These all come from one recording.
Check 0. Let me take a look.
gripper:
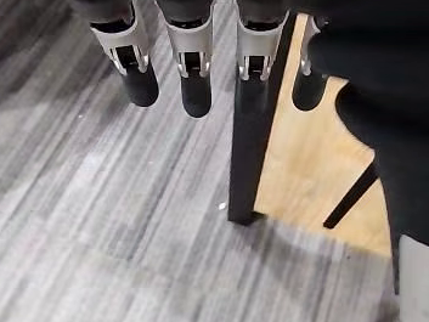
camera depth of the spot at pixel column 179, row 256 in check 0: 62.8 centimeters.
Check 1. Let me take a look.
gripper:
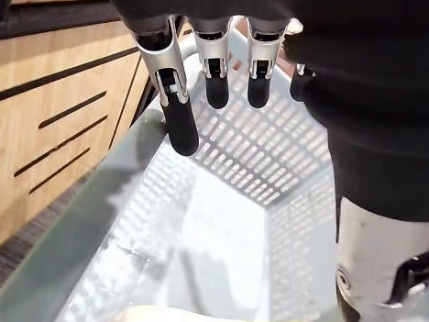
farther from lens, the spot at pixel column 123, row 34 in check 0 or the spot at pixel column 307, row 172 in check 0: The spot at pixel column 307, row 172 in check 0.
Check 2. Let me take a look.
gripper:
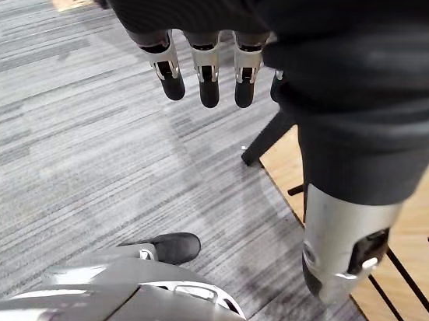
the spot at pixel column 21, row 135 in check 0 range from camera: 77.5 centimeters.
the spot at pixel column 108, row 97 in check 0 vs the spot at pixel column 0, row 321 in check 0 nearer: The spot at pixel column 0, row 321 in check 0.
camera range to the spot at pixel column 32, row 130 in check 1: 59.5 centimeters.
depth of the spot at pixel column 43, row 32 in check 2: 74.6 centimeters.
